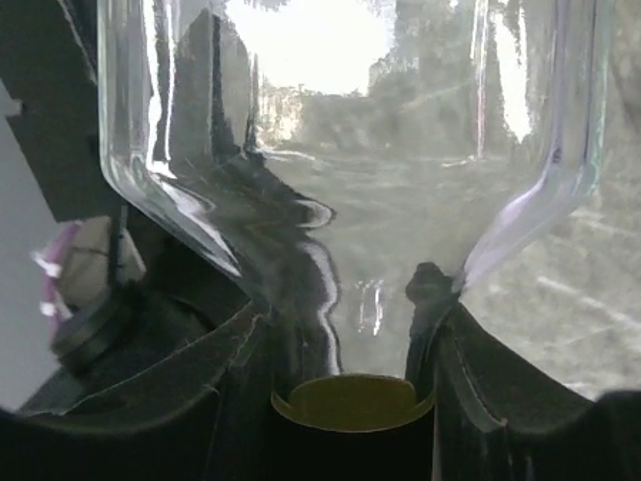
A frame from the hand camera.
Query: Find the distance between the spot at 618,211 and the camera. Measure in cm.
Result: 31.7 cm.
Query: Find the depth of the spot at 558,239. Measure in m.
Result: 0.331 m.
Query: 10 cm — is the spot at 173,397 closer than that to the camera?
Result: Yes.
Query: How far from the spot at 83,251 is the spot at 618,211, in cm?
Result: 31.0 cm.
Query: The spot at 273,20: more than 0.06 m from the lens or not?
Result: Yes.
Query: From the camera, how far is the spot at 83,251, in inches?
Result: 15.3 in.
